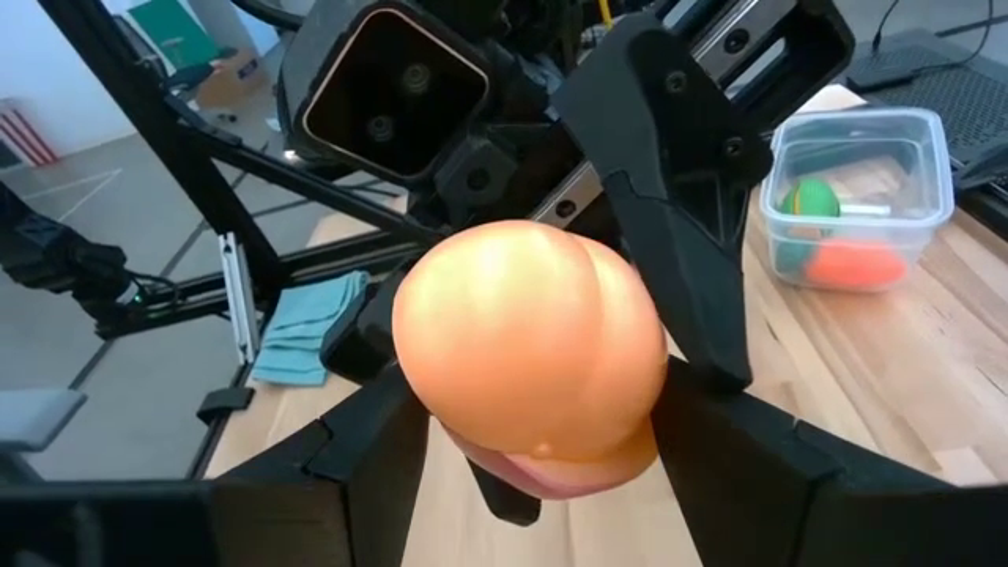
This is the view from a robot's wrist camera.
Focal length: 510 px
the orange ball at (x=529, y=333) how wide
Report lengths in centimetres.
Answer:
4.9
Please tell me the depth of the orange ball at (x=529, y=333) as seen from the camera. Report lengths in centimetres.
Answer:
7.9
